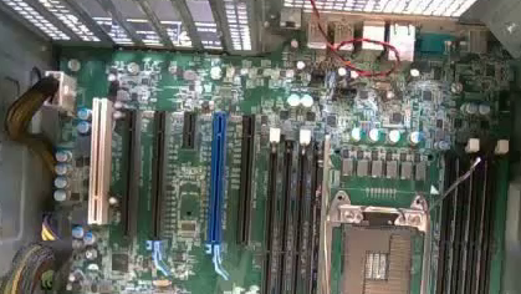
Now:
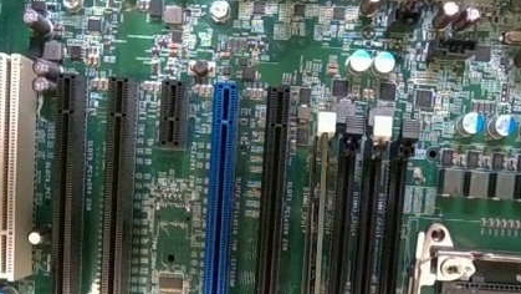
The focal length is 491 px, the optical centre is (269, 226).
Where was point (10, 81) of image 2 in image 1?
[100, 113]
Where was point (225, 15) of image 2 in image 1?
[219, 75]
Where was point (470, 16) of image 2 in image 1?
[352, 76]
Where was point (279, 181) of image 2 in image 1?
[250, 168]
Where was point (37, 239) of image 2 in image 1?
[114, 201]
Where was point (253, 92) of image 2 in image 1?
[235, 118]
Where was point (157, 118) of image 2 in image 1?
[181, 133]
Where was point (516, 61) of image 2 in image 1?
[382, 99]
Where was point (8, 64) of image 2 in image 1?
[99, 104]
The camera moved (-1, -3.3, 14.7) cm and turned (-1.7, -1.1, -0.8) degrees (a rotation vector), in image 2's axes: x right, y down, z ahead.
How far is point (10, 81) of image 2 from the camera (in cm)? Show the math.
Same point in image 1: (100, 113)
Lens distortion: small
With the camera's turn undone = (100, 113) rotated by (1.7, 1.1, 0.8) degrees = (111, 96)
Shift in x = 111 - 10 = 101 px
Pixels from centre = 111 - 269 = -158 px
Depth = (focal length * move right - pixels from centre * move ahead) / shift = (491 * (-1) - (-158) * 14.7) / 101 = (-491 - (-2322.6)) / 101 = 1831.6 / 101 = 18.1 cm
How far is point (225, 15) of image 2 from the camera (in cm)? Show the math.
Same point in image 1: (219, 75)
Lens distortion: small
With the camera's turn undone = (219, 75) rotated by (1.7, 1.1, 0.8) degrees = (230, 59)
Shift in y = 59 - 15 = 44 px
Pixels from centre = 59 - 226 = -167 px
Depth = (focal length * move down - pixels from centre * move ahead) / shift = (491 * (-3.3) - (-167) * 14.7) / 44 = (-1620.3 - (-2454.9)) / 44 = 834.6 / 44 = 19.0 cm
